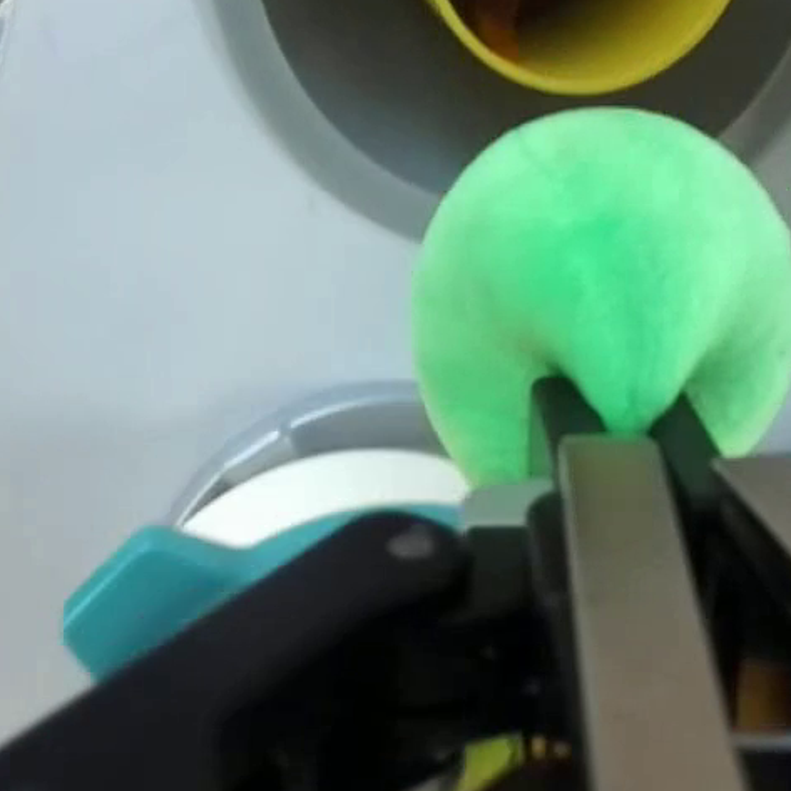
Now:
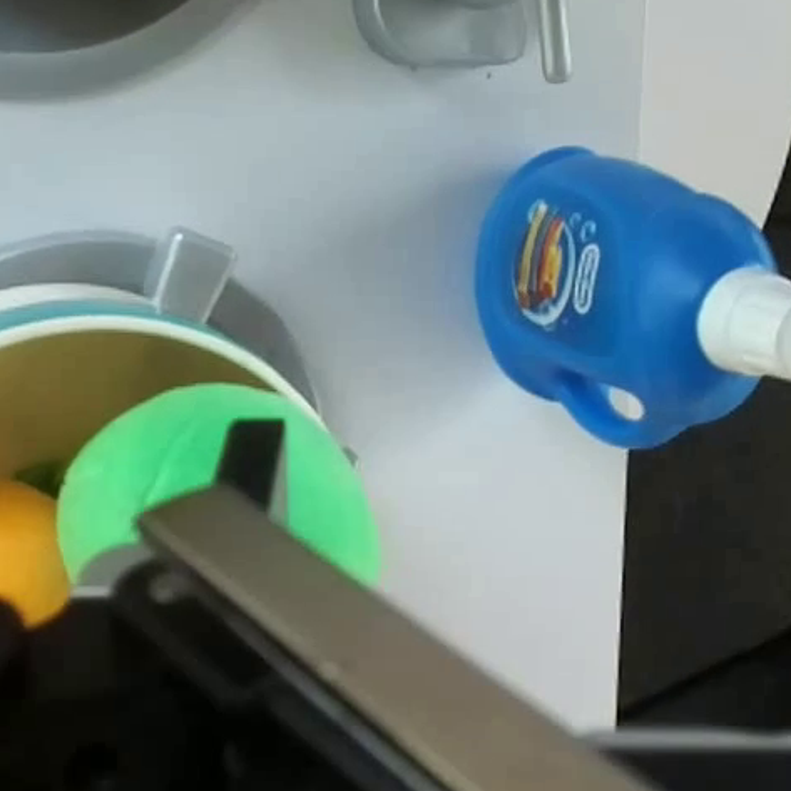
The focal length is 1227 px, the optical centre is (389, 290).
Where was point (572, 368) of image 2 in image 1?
out of view
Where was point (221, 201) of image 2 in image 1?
hidden
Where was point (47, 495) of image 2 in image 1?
hidden
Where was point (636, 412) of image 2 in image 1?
out of view
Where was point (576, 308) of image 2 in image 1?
out of view
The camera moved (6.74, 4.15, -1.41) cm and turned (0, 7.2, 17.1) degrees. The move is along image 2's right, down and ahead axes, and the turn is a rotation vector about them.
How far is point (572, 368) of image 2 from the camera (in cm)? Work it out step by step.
Match in image 1: out of view, so can't triangulate
Depth by eye ≈ 33.3 cm
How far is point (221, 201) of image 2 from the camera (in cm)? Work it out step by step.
Match in image 1: hidden, so can't triangulate
Depth by eye ≈ 34.5 cm
